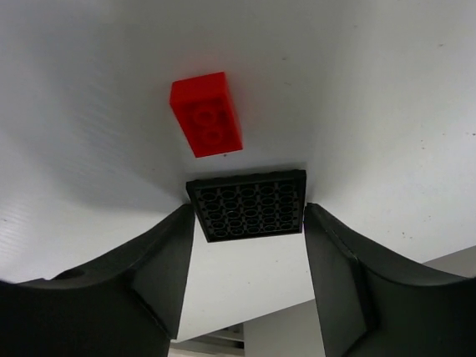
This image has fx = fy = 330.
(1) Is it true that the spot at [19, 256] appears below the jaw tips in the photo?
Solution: yes
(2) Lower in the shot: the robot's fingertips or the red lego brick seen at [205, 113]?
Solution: the robot's fingertips
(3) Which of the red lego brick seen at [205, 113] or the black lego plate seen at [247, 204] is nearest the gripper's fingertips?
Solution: black lego plate
